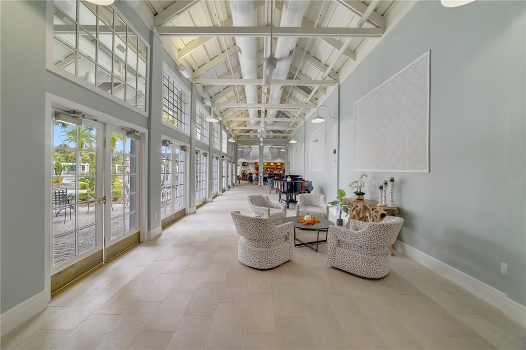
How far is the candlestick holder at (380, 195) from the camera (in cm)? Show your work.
Edges: (381, 184), (381, 205)
Real size ≈ 38.3 cm
Size in the image = 205 - 184 = 21 px
Focal length ≈ 200 px
Depth = focal length × real size / size in the image = 200 × 38.3 / 21 = 364.8 cm
